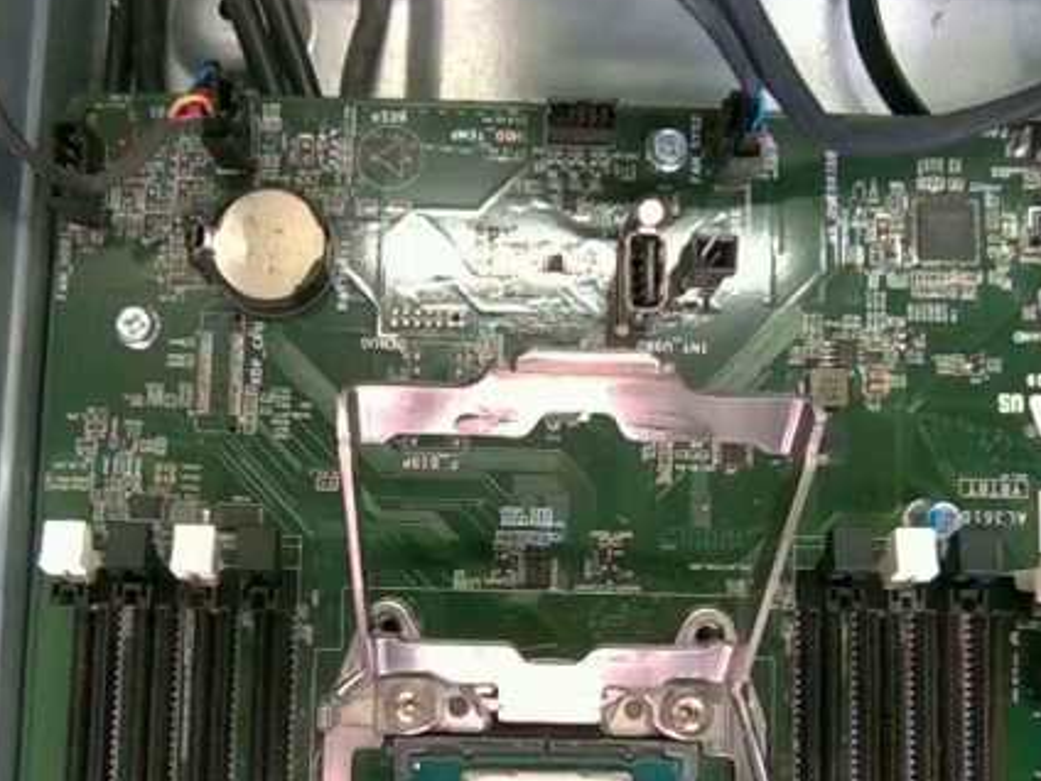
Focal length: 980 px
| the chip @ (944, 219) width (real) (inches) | 0.4 |
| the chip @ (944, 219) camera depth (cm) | 17.8 |
